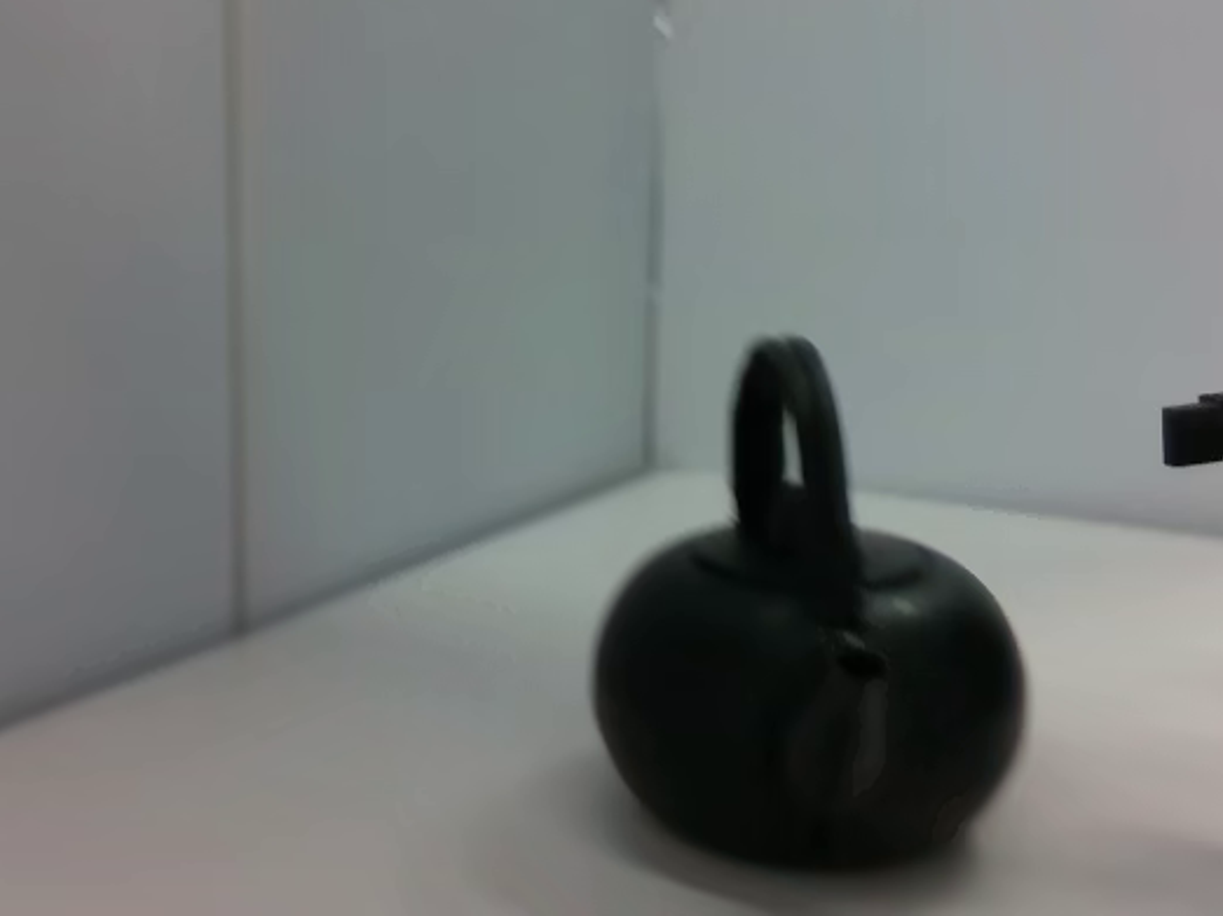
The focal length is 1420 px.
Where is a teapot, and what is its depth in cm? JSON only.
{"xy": [809, 692], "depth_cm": 39.0}
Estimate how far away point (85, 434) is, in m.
0.56
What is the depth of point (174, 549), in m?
0.60
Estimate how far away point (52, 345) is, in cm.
54.4
